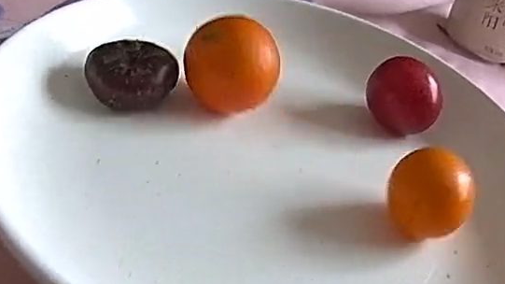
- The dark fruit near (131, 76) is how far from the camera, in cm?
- 24.7 cm.
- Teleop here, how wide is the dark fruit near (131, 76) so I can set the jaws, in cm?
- 4.2 cm.
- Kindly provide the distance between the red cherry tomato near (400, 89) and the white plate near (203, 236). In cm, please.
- 12.8 cm.
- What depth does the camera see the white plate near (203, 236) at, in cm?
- 21.1 cm.
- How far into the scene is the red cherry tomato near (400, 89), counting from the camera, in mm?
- 258 mm.
